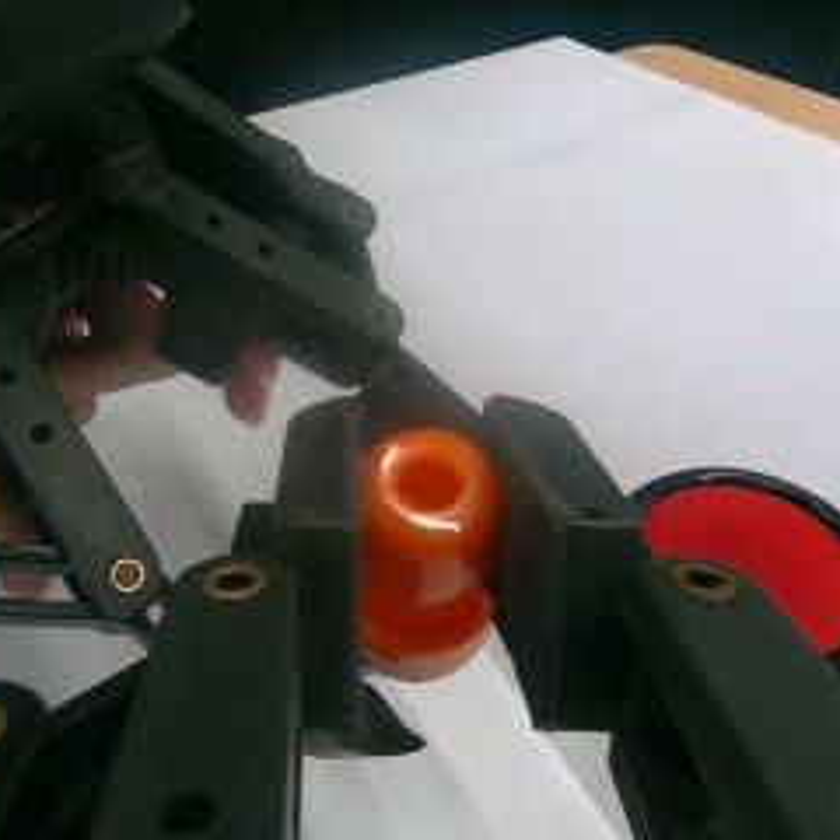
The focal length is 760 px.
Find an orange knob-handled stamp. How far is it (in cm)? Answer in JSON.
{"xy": [421, 526], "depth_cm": 9.2}
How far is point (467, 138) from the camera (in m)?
0.433
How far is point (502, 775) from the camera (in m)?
0.174
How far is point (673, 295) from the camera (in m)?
0.307
